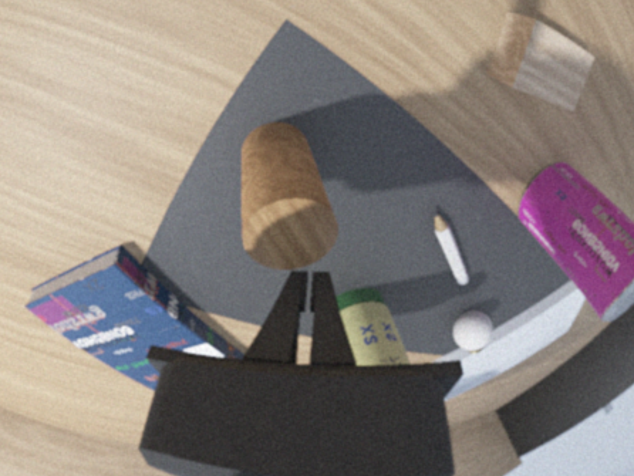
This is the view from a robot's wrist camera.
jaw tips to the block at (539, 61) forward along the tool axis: 7 cm
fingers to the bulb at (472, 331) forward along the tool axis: 8 cm
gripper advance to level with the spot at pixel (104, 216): 3 cm
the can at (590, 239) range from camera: 17 cm
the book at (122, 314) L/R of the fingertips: left
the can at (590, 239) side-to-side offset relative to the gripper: 18 cm to the right
